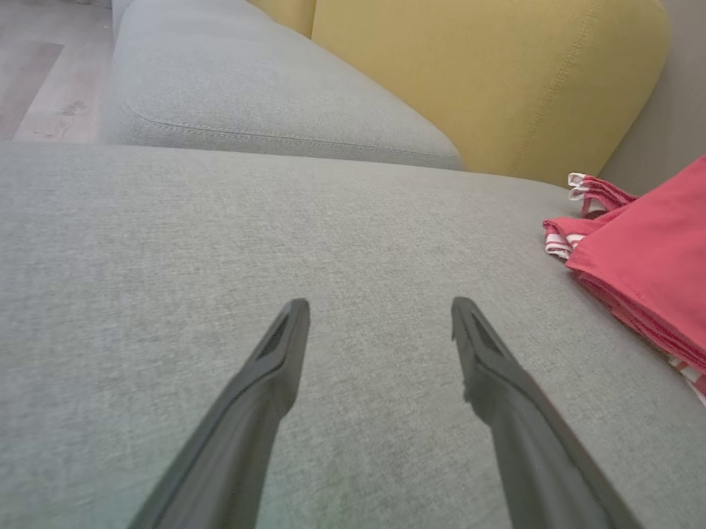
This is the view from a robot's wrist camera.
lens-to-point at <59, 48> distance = 162.2 cm
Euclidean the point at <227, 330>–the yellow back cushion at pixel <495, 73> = 70.8 cm
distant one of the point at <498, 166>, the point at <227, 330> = The point at <498, 166>
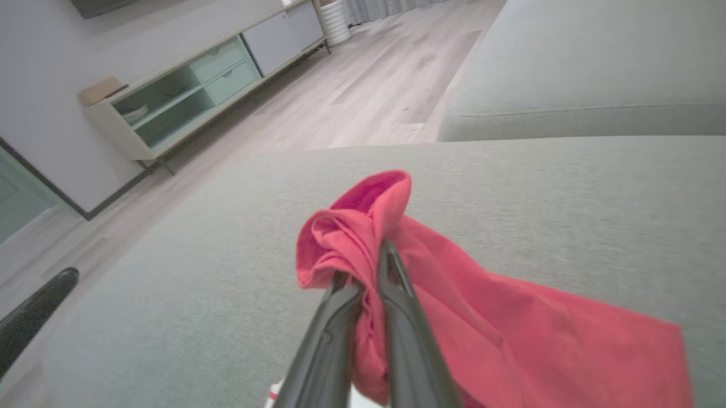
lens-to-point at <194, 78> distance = 190.7 cm
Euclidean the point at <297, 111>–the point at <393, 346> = 202.7 cm
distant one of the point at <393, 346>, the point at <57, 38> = The point at <57, 38>
